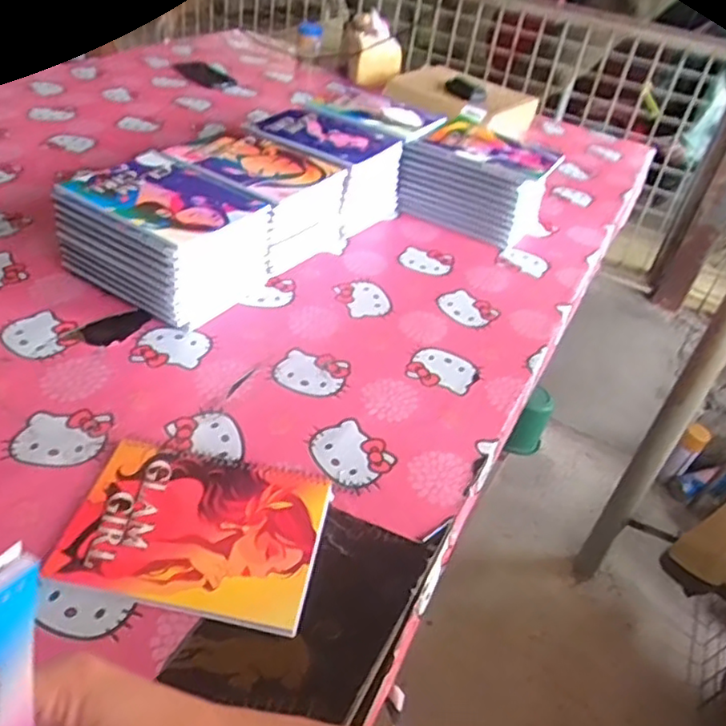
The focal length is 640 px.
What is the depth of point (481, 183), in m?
0.953
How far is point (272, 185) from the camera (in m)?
0.823
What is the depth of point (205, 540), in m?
0.523
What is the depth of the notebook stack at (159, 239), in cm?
77.1
